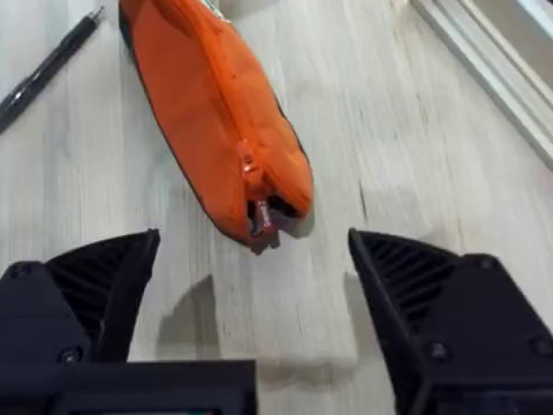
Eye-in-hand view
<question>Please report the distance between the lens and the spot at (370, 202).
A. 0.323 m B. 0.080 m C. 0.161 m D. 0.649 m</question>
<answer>A</answer>
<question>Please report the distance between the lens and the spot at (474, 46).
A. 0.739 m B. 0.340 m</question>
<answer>B</answer>
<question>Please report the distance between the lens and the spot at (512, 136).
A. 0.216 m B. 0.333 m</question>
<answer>B</answer>
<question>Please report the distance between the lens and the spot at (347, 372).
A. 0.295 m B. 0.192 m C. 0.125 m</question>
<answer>A</answer>
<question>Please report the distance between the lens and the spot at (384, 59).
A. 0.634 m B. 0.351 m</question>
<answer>B</answer>
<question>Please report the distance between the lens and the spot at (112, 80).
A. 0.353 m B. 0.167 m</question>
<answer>A</answer>
